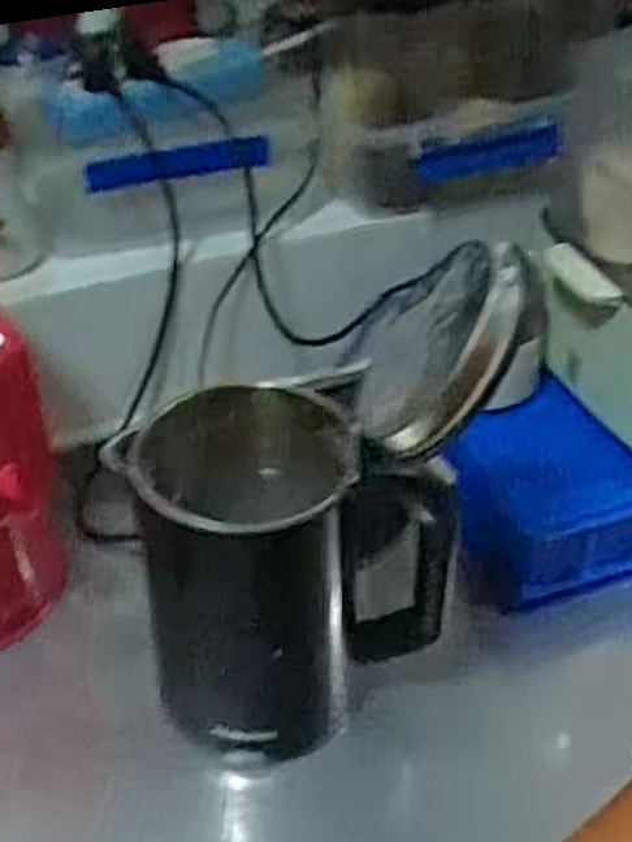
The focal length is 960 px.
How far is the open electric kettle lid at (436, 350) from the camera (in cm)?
51.5
